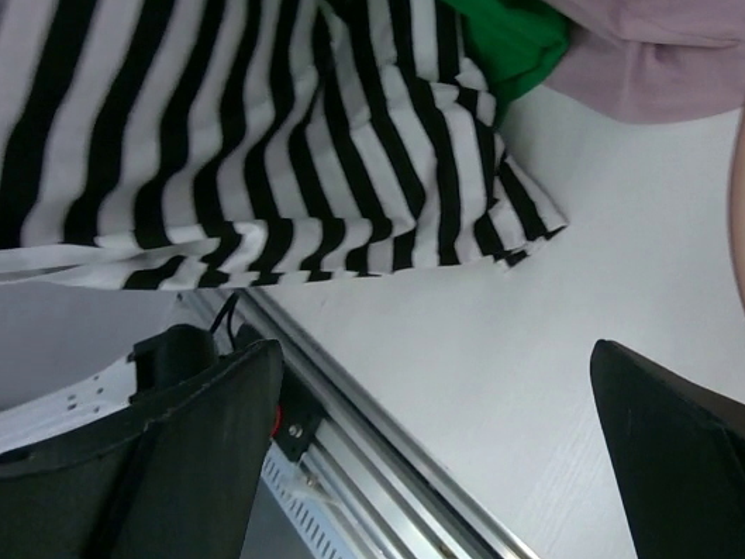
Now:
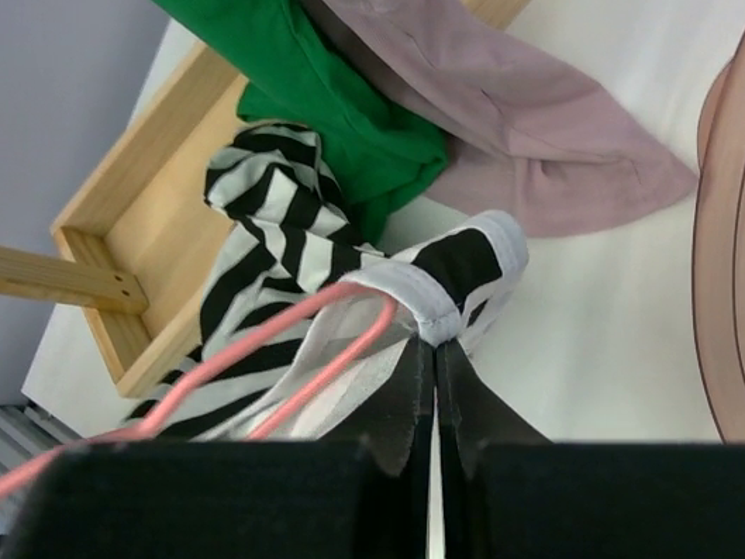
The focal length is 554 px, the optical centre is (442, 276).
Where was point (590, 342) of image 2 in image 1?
[675, 222]
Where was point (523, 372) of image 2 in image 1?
[607, 246]
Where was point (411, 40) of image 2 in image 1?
out of view
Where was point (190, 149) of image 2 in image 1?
hidden
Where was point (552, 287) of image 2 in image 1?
[649, 170]
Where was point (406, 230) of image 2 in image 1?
[525, 116]
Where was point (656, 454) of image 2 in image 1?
on the gripper
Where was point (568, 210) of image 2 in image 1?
[676, 95]
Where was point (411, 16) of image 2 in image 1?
out of view
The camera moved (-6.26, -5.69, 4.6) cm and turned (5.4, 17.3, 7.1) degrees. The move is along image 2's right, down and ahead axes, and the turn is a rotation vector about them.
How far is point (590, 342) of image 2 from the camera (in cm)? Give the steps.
Match in image 1: (675, 222)
Lens distortion: small
Corrected for the turn = (675, 222) rotated by (-5.4, -17.3, -7.1) degrees = (490, 260)
Parallax in x = 490 - 590 = -100 px
Pixels from centre = 490 - 442 = 48 px
Depth = (focal length * move right - pixels from centre * move ahead) / parallax = (554 * (-6.26) - 48 * 4.6) / (-100) = (-3468.04 - 220.8) / (-100) = -3688.84 / (-100) = 36.9 cm
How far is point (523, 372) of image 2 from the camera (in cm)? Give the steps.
Match in image 1: (607, 246)
Lens distortion: small
Corrected for the turn = (607, 246) rotated by (-5.4, -17.3, -7.1) degrees = (434, 290)
Parallax in x = 434 - 523 = -89 px
Pixels from centre = 434 - 442 = -8 px
Depth = (focal length * move right - pixels from centre * move ahead) / parallax = (554 * (-6.26) - (-8) * 4.6) / (-89) = (-3468.04 - (-36.8)) / (-89) = -3431.24 / (-89) = 38.6 cm
